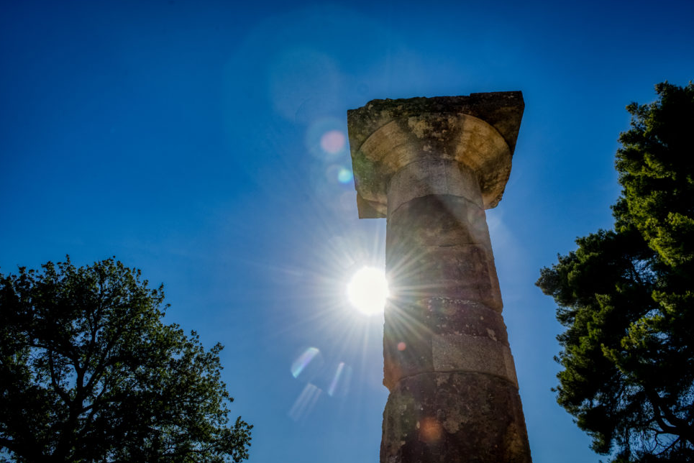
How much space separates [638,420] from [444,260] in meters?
10.9

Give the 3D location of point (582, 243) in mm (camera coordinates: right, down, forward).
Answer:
(7758, 387, 12592)

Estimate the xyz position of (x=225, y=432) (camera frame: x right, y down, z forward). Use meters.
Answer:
(-4.05, 6.70, 12.99)

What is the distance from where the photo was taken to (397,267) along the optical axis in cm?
245

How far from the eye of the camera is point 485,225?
259 cm

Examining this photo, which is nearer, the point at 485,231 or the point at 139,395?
the point at 485,231

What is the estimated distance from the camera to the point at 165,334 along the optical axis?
43.6ft

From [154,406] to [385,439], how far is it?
11829 mm

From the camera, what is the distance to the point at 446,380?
1.91 metres

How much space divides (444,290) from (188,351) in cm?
1328

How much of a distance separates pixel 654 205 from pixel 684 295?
267 centimetres

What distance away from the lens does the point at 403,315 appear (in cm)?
226

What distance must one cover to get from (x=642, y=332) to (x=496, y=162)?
781 cm

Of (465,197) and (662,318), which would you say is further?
(662,318)

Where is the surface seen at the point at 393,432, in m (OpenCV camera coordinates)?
(0.23, 0.99, 1.90)

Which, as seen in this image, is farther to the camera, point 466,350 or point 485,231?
point 485,231

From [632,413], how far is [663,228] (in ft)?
16.9

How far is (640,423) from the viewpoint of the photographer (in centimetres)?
956

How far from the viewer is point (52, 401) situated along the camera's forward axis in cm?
1149

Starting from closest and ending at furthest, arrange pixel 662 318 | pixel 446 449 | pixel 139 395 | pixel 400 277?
pixel 446 449 → pixel 400 277 → pixel 662 318 → pixel 139 395

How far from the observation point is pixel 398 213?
268cm

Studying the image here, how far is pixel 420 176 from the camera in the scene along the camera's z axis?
275 centimetres

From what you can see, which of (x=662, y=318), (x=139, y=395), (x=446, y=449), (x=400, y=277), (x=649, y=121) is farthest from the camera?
(x=139, y=395)
